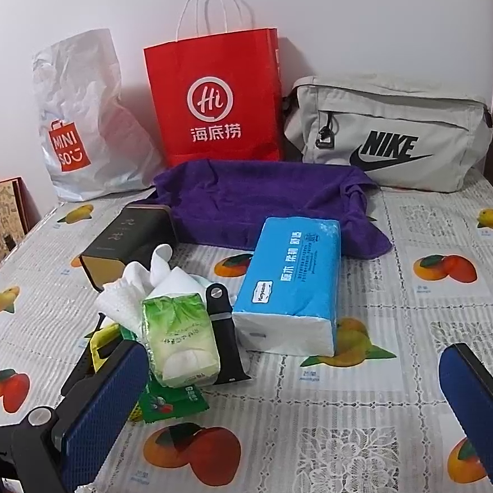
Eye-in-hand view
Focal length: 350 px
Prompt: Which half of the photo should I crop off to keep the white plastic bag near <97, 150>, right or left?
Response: right

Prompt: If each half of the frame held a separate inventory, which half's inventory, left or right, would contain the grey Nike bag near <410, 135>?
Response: right

